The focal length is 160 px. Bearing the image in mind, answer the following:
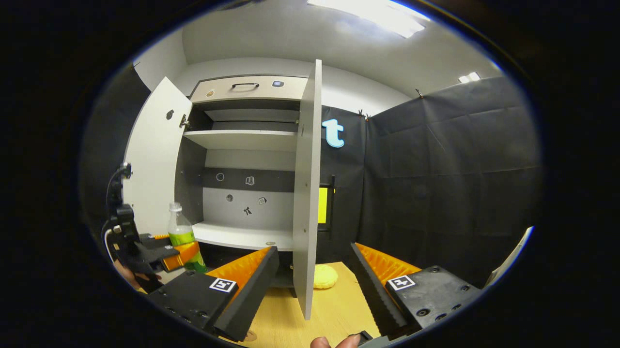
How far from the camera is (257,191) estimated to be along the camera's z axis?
0.744m

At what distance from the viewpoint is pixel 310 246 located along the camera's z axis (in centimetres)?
24.5

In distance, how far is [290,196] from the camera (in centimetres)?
78.8

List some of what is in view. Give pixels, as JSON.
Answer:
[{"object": "wooden table", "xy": [334, 304]}]

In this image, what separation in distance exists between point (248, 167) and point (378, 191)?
896 millimetres

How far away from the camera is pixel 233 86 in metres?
0.454

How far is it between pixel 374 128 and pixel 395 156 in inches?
15.64

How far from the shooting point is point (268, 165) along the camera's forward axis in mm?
768

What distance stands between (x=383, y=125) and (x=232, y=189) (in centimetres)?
119.7

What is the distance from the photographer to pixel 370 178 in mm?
1168

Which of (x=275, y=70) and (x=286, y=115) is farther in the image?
(x=275, y=70)

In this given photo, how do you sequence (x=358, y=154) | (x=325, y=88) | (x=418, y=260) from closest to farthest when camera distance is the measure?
(x=418, y=260)
(x=358, y=154)
(x=325, y=88)

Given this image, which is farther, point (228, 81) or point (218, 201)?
point (218, 201)

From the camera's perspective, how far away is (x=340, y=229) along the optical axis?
1.127 m

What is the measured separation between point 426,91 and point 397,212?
10.728ft

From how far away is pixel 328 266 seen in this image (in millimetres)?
680

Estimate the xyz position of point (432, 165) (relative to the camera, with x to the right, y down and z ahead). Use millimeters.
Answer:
(702, -83, 690)

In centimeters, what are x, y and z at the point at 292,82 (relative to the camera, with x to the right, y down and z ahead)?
(-7.4, -44.0, 51.9)
